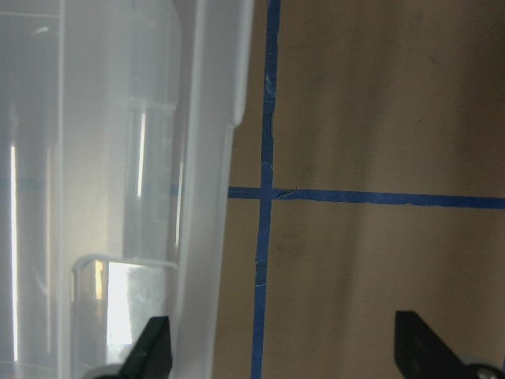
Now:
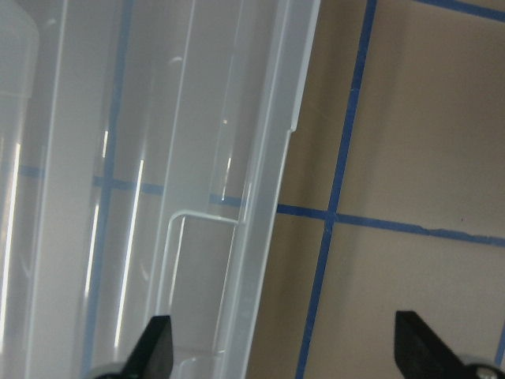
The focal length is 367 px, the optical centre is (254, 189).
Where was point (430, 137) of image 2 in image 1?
out of view
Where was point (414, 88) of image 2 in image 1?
out of view
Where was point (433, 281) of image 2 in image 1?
out of view
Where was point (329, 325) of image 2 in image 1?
out of view
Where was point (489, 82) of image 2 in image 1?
out of view
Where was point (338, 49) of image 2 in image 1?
out of view
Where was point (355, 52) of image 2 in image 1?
out of view
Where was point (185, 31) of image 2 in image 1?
out of view
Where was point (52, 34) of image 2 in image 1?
[190, 21]
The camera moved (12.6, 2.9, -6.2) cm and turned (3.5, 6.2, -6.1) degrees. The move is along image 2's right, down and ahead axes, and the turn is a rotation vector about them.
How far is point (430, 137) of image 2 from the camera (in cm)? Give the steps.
In image 1: out of view, so can't triangulate
Estimated depth ≈ 39.9 cm
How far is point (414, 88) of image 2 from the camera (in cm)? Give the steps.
In image 1: out of view, so can't triangulate
Estimated depth ≈ 39.0 cm
